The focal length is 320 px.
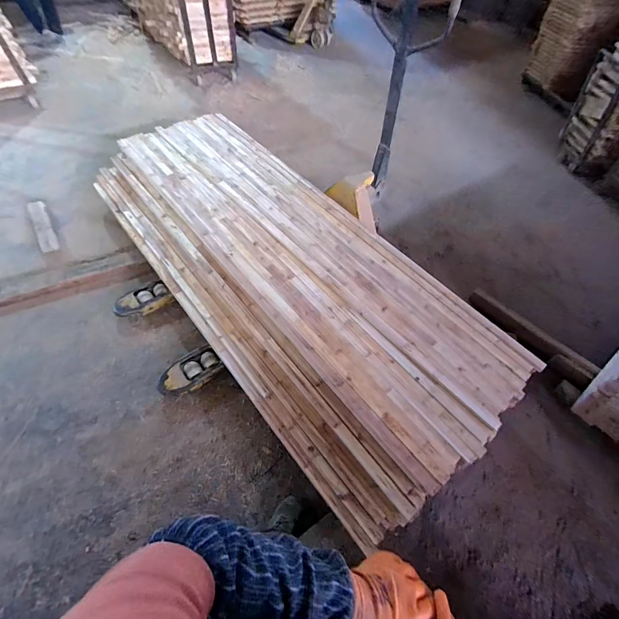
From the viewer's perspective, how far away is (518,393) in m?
1.17

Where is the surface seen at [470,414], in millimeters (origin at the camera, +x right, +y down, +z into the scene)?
(581, 379, 1103)

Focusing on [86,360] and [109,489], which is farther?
[86,360]

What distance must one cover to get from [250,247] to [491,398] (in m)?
1.21

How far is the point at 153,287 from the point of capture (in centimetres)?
175.5

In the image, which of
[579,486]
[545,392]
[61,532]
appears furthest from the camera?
[545,392]

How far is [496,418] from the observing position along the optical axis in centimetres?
109.6

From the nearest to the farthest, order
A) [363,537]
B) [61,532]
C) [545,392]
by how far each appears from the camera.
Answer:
[363,537], [61,532], [545,392]

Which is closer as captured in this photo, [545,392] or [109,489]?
[109,489]

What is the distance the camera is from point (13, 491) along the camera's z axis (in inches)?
47.64

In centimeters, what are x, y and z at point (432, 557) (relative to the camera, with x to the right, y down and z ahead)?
(47.5, 95.1, 115.7)

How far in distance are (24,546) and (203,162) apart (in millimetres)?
1892

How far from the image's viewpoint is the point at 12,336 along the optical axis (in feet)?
5.22

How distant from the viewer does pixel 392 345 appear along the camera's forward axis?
1.25 metres

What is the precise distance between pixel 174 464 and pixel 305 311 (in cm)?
82.7

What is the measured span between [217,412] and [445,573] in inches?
43.62

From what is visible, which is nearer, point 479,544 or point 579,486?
point 479,544

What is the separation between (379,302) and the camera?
1355 mm

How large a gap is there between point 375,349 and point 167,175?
155.0 cm

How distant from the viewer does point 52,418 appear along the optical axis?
4.509 feet

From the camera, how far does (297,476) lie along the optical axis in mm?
1286

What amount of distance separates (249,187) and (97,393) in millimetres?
1284

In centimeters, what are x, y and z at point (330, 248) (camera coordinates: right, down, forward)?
(10.8, -29.4, 156.2)
